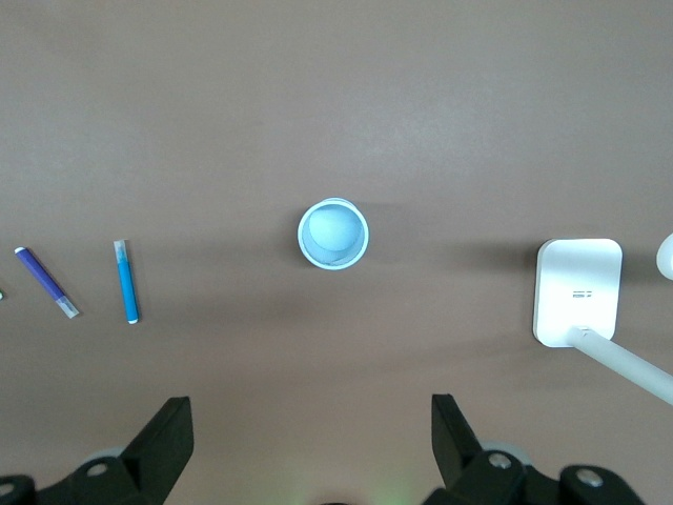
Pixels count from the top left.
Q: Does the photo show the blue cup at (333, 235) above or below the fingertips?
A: Above.
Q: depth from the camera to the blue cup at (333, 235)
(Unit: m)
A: Approximately 0.602 metres.
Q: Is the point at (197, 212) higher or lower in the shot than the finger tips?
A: Higher.
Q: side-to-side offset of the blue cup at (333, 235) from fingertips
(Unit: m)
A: 0.007 metres to the right.
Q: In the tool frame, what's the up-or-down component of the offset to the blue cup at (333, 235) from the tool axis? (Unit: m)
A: 0.037 metres up.
